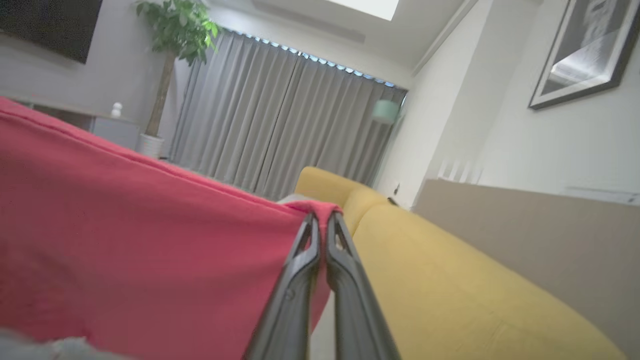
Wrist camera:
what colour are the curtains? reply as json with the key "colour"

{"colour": "grey"}

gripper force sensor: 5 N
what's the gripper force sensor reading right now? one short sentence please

the gripper force sensor reads 5 N.

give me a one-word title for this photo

indoors

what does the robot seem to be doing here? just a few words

picking up a piece of fabric

Between the yellow sofa @ (x=449, y=280) and pixel (x=84, y=51), which is further from where the shot was taken?

Pixel (x=84, y=51) sits farther back.

